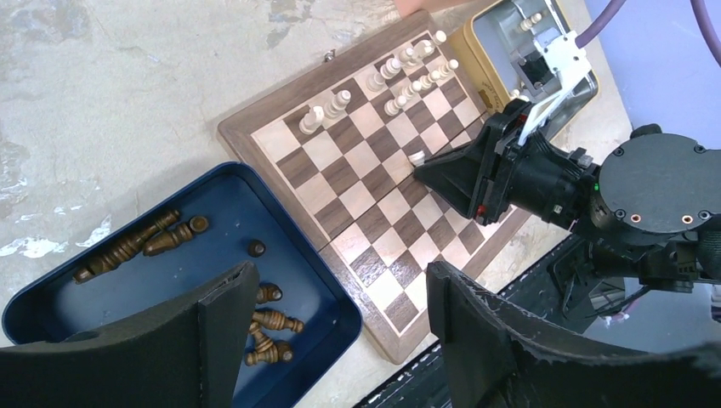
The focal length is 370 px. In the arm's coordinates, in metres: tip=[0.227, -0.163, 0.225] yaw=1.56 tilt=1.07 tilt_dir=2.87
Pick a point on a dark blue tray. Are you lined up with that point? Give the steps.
Dark blue tray: pixel (59, 308)
Spot straight below the gripper: (257, 271)
Gap right in the picture ~ -0.143 m
Gap up in the picture ~ -0.029 m
Picture right, in the arm's axes = (cos(yaw), sin(yaw)) = (cos(1.56), sin(1.56)) = (0.011, 1.000)
Picture up, in the arm's axes = (-sin(yaw), cos(yaw)) = (-1.000, 0.011)
Move = gap right * picture right + gap up * picture up = -0.143 * (0.011, 1.000) + (-0.029) * (-1.000, 0.011) = (0.027, -0.143) m
Target = tip + move = (0.227, -0.163) + (0.027, -0.143) = (0.254, -0.306) m
Length of the move = sqrt(0.027**2 + (-0.143)**2) = 0.146 m
Lined up (within 0.02 m)? 0.146 >= 0.02, so no
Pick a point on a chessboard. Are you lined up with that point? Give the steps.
Chessboard: pixel (382, 227)
Spot straight below the gripper: (257, 271)
Gap right in the picture ~ 0.117 m
Gap up in the picture ~ 0.045 m
Picture right, in the arm's axes = (cos(yaw), sin(yaw)) = (cos(1.56), sin(1.56)) = (0.011, 1.000)
Picture up, in the arm's axes = (-sin(yaw), cos(yaw)) = (-1.000, 0.011)
Move = gap right * picture right + gap up * picture up = 0.117 * (0.011, 1.000) + 0.045 * (-1.000, 0.011) = (-0.044, 0.117) m
Target = tip + move = (0.227, -0.163) + (-0.044, 0.117) = (0.183, -0.046) m
Length of the move = sqrt((-0.044)**2 + 0.117**2) = 0.125 m
Lined up (within 0.02 m)? 0.125 >= 0.02, so no
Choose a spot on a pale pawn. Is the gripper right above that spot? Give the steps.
Pale pawn: pixel (337, 105)
Spot straight below the gripper: (257, 271)
Gap right in the picture ~ 0.053 m
Gap up in the picture ~ 0.150 m
Picture right, in the arm's axes = (cos(yaw), sin(yaw)) = (cos(1.56), sin(1.56)) = (0.011, 1.000)
Picture up, in the arm's axes = (-sin(yaw), cos(yaw)) = (-1.000, 0.011)
Move = gap right * picture right + gap up * picture up = 0.053 * (0.011, 1.000) + 0.150 * (-1.000, 0.011) = (-0.149, 0.055) m
Target = tip + move = (0.227, -0.163) + (-0.149, 0.055) = (0.078, -0.108) m
Length of the move = sqrt((-0.149)**2 + 0.055**2) = 0.159 m
Lined up (within 0.02 m)? 0.159 >= 0.02, so no
